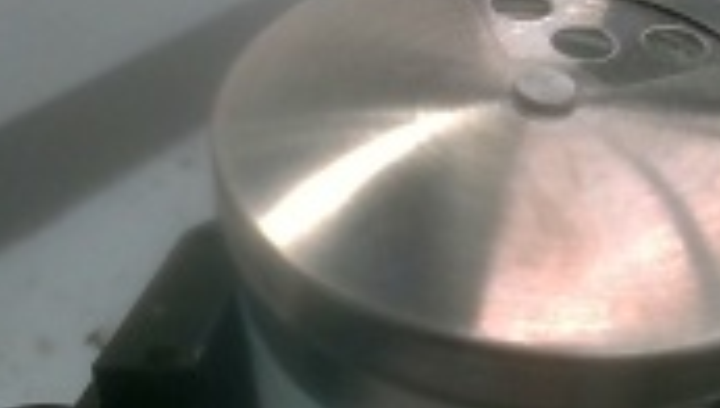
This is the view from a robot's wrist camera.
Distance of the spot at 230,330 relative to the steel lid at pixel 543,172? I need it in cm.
Roughly 3.3 cm

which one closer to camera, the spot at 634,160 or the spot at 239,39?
The spot at 634,160

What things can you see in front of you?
I can see a round container with a shiny metal top that has holes in it, a black object beside it, and a pale surface with a grey band.

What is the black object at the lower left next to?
The black object is next to the round container with the shiny metal top.

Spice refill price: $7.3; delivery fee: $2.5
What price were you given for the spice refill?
The spice refill costs $7.3.

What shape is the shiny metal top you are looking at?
The shiny metal top is round, like a disc.

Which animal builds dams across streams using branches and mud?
The beaver

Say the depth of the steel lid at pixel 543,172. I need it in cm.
Roughly 5.7 cm

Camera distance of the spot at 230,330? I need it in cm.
Roughly 7.7 cm

